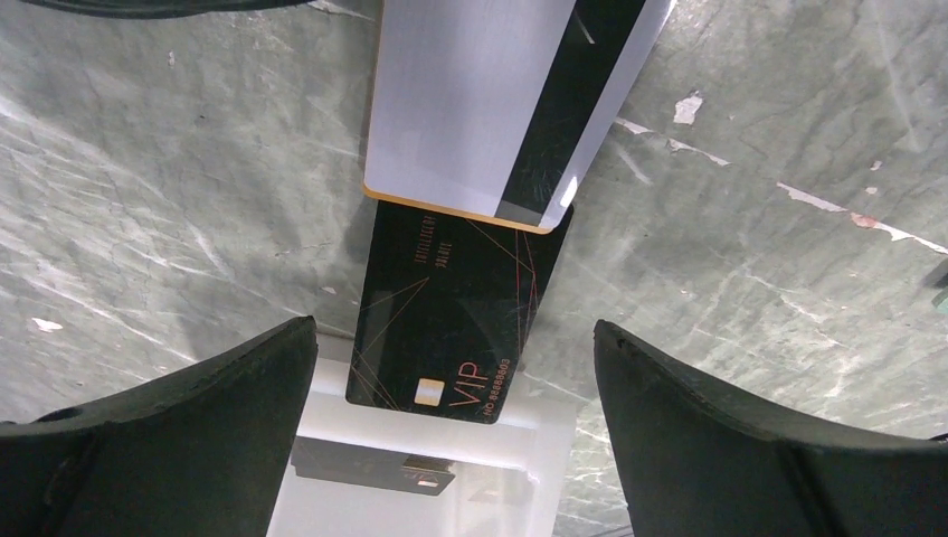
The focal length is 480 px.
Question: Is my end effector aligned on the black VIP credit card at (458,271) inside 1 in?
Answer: Yes.

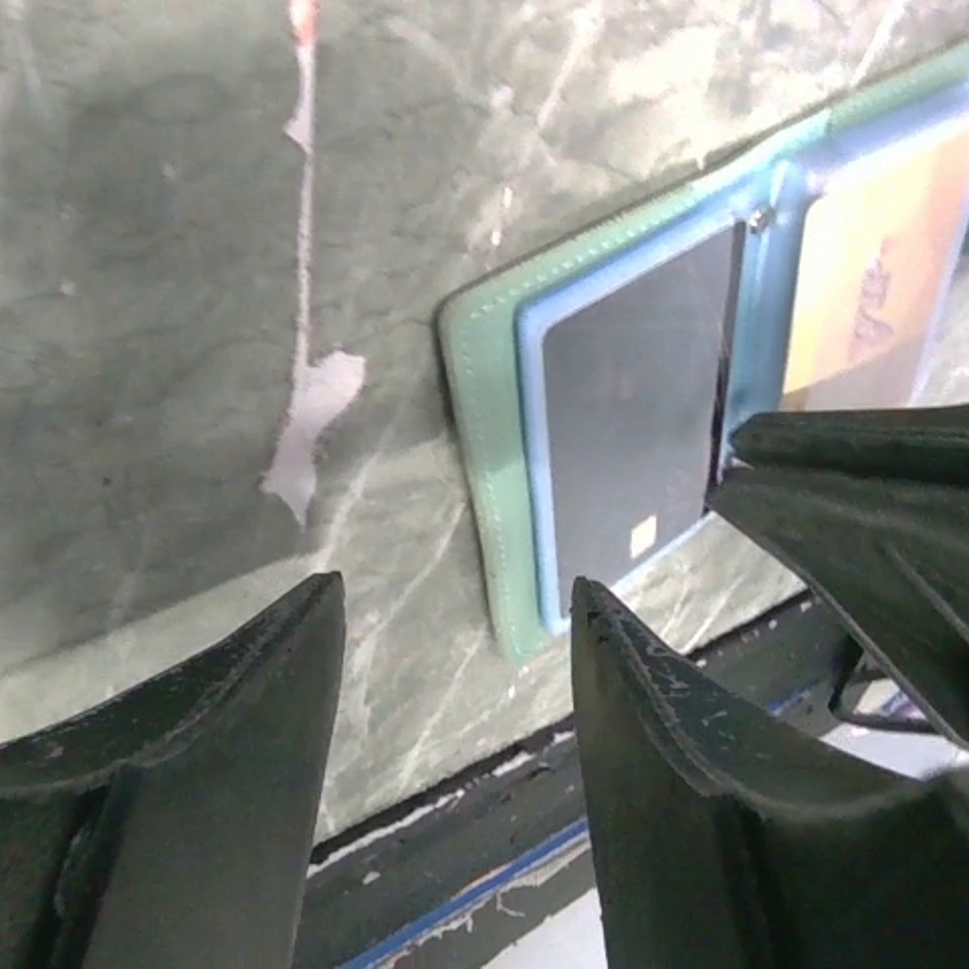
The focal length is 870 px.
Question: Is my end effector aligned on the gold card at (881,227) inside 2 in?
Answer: No.

